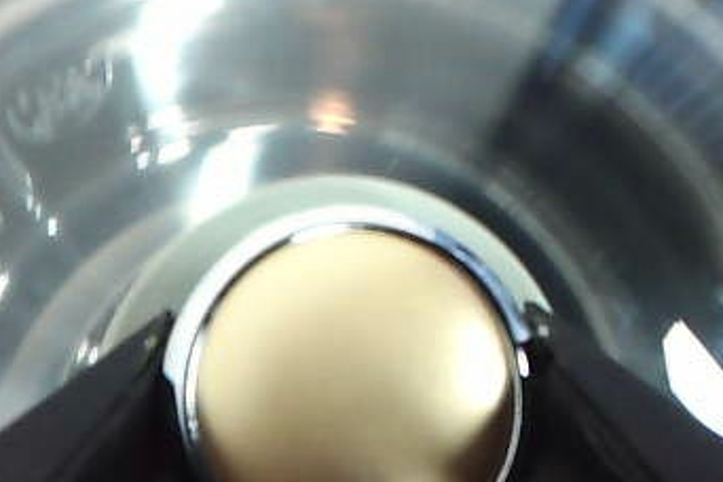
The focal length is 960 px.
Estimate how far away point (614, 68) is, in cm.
22.6
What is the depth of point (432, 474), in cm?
10.0
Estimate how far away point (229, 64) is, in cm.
24.3
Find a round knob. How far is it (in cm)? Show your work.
Location: (356, 364)
Edge pixels: (197, 396), (514, 396)
Size in pixels = 514 - 197 = 317 px
True size ≈ 3.4 cm
Distance = focal length · true size / size in pixels = 960 · 3.4 / 317 = 10.3 cm
